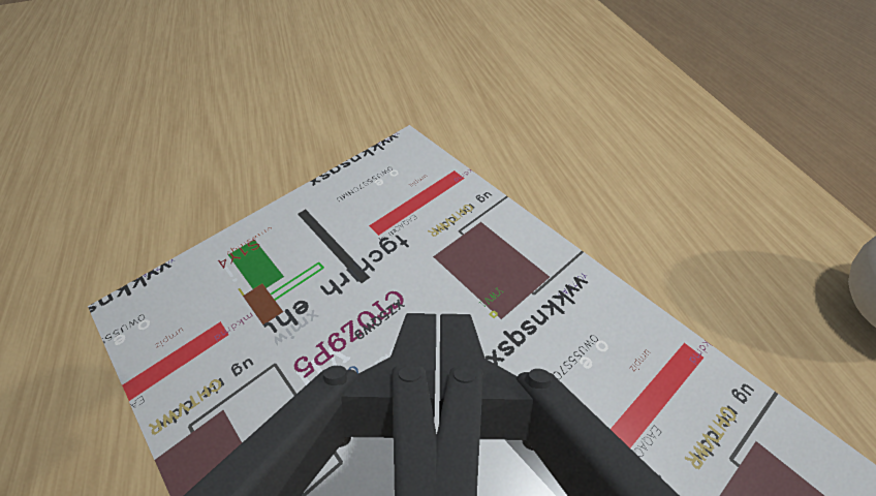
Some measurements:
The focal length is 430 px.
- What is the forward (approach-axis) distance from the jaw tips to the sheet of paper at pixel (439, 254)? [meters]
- roughly 0.113 m
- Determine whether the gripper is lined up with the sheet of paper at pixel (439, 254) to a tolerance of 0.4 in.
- nope
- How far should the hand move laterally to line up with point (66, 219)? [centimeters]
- left: 22.0 cm
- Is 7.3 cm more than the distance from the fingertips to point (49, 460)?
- nope
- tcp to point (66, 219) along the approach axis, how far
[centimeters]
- roughly 14.0 cm
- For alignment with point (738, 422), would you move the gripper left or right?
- right
